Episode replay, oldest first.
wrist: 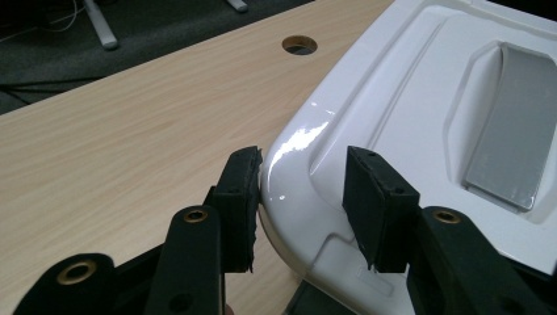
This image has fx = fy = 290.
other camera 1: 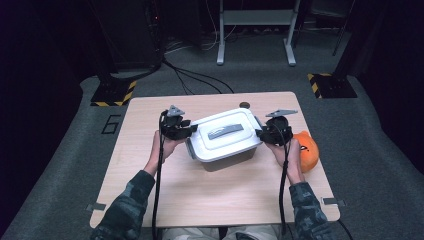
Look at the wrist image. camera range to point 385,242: 7.2 cm
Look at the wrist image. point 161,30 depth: 153.2 cm
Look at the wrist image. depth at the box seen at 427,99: 14.3 cm
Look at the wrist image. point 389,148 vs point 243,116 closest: Point 389,148
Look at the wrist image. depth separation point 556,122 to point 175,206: 10.9 cm
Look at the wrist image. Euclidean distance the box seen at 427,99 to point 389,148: 4.8 cm
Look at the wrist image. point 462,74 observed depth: 16.1 cm
